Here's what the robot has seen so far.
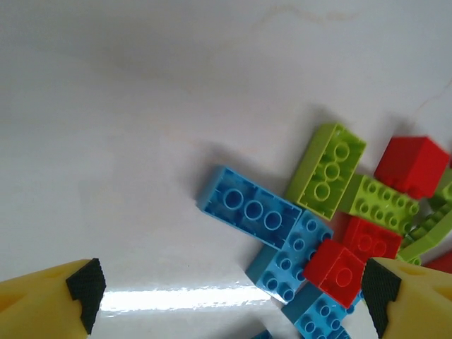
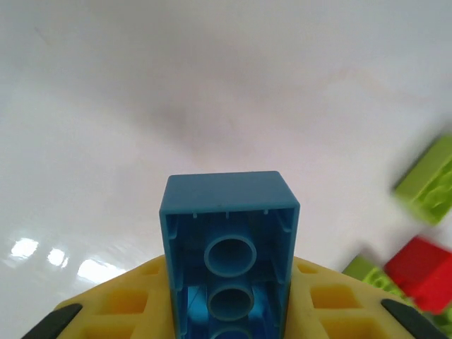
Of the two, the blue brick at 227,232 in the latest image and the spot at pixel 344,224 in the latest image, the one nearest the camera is the blue brick at 227,232 in the latest image.
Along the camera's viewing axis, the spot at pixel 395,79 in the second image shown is 197 millimetres out.
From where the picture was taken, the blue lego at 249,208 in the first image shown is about 184 millimetres away.
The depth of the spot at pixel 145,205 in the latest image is 170 millimetres.
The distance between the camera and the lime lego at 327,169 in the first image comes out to 201 millimetres.
